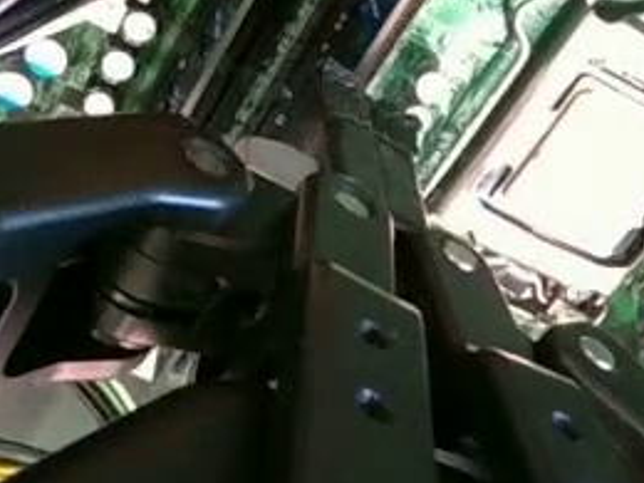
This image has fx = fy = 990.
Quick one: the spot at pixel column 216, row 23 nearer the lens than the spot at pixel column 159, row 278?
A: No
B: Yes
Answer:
A: No
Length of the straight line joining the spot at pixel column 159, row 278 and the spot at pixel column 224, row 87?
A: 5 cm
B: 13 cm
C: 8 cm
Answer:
C: 8 cm
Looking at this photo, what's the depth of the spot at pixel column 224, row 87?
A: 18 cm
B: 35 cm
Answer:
A: 18 cm
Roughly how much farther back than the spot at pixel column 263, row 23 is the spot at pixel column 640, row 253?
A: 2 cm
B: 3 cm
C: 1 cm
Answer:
B: 3 cm
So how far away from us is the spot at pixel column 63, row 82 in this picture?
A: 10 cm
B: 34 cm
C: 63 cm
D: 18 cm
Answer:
D: 18 cm
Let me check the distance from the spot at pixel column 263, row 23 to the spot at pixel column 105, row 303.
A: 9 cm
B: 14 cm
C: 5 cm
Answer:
A: 9 cm
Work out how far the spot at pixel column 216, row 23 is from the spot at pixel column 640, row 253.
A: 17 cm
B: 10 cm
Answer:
B: 10 cm
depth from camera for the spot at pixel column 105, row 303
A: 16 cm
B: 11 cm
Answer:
B: 11 cm
